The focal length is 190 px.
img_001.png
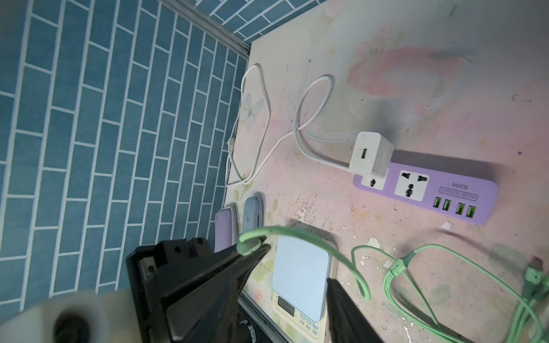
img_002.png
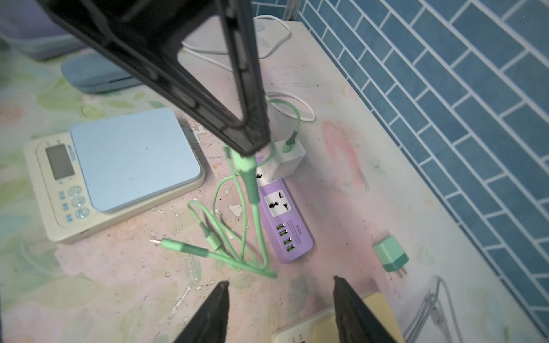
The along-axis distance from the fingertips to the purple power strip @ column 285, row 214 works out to 18.1 cm.
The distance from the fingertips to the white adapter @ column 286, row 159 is 19.6 cm.
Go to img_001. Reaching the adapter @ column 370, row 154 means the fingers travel 12.2 cm to the right, 0.0 cm up and 17.9 cm forward.
